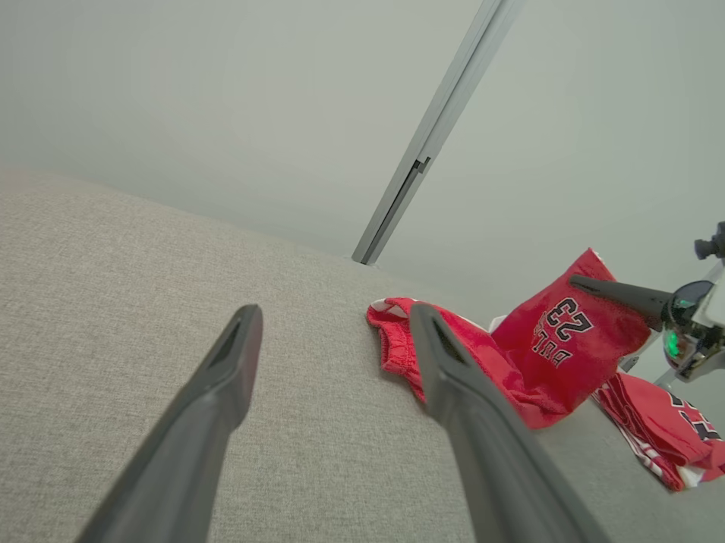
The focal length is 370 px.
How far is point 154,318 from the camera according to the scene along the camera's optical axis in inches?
10.17

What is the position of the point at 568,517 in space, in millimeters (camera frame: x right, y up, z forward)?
(29, -35, 51)

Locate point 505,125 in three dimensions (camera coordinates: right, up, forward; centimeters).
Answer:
(28.3, 29.3, 77.0)

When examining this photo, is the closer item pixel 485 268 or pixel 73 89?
pixel 73 89

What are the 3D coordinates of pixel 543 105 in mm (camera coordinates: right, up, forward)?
(355, 329, 764)

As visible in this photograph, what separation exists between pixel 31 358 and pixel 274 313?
0.555ft

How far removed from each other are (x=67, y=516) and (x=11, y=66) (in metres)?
0.684

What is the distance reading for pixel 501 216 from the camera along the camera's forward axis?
0.884 meters

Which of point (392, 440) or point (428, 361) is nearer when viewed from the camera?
point (428, 361)

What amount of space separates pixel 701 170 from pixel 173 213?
3.816 ft

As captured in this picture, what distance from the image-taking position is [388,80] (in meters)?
0.670

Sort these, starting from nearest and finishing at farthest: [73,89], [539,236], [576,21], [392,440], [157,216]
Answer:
[392,440] < [157,216] < [73,89] < [576,21] < [539,236]

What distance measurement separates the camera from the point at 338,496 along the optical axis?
21.4 cm

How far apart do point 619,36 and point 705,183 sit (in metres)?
0.487

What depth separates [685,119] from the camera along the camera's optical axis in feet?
2.758

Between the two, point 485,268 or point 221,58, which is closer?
point 221,58

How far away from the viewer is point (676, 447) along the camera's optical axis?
39.4 cm

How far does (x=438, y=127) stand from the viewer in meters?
0.746

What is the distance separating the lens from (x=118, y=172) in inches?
25.01

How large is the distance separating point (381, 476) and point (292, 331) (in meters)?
0.133

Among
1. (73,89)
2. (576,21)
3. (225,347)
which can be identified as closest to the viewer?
(225,347)

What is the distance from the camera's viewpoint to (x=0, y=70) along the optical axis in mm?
518

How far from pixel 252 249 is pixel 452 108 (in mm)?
514
